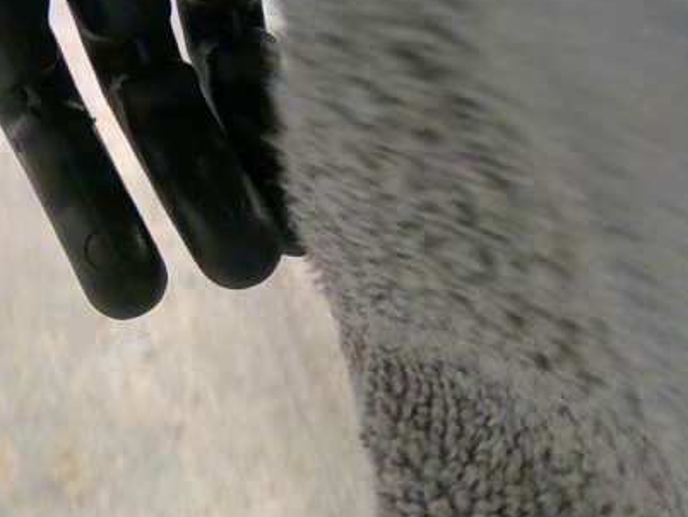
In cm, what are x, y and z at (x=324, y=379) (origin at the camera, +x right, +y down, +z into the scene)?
(-2.2, 13.3, 73.2)

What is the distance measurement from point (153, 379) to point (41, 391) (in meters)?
0.11

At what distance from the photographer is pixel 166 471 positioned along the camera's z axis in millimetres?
662

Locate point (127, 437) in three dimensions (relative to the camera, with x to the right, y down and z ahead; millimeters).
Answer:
(-220, 182, 664)

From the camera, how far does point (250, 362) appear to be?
720mm

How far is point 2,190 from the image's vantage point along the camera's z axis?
2.362 ft

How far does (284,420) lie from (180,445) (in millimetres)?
112

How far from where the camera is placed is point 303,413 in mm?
714

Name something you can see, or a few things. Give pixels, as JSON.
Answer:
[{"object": "towel", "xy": [572, 307]}]

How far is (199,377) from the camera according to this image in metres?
0.70

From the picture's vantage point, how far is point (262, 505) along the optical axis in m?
0.67

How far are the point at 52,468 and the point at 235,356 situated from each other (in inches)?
8.38

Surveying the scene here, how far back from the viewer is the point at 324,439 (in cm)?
71.0

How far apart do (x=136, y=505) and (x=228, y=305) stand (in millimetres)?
227

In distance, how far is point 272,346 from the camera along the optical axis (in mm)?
731
